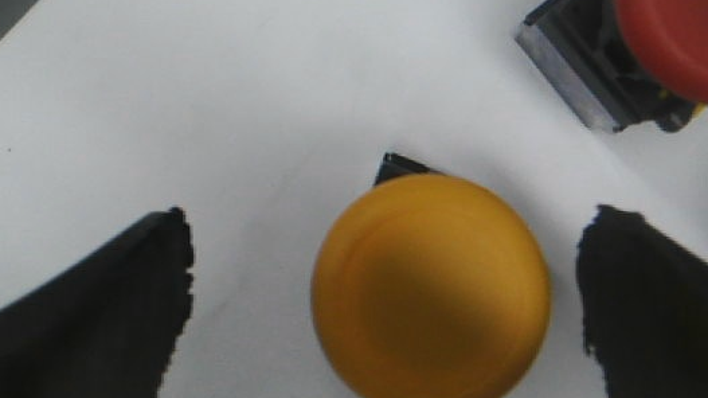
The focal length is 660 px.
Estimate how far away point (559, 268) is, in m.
0.179
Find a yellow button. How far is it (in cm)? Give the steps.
Location: (433, 300)
Edges: (312, 297), (548, 297)
Size in pixels = 548 − 312 = 236 px
Real size ≈ 3.8 cm
Distance = focal length × real size / size in pixels = 660 × 3.8 / 236 = 10.6 cm
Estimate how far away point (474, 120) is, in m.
0.182
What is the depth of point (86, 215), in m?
0.178
